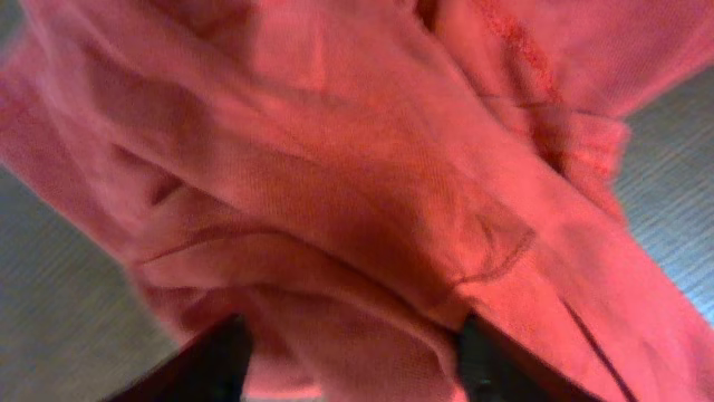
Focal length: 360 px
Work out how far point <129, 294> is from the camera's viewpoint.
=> about 0.143 metres
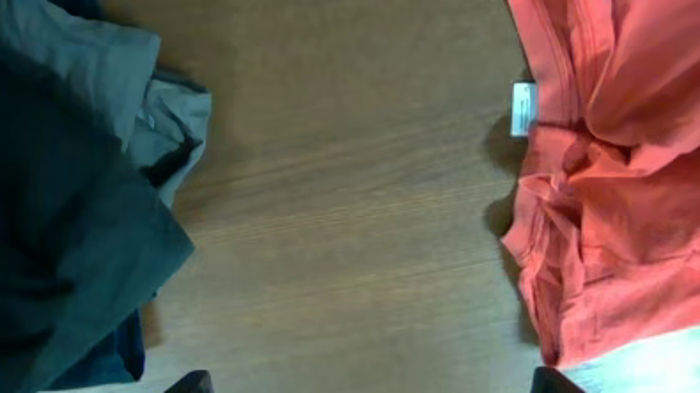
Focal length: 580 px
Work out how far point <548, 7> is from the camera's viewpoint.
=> about 0.337 metres
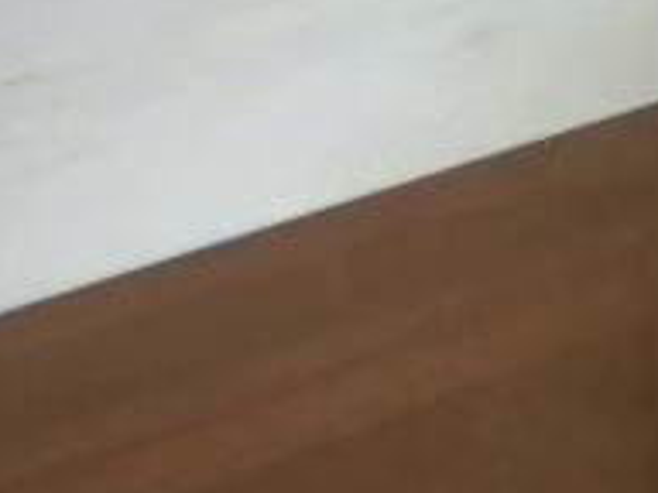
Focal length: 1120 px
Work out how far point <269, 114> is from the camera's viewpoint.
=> about 0.601 metres
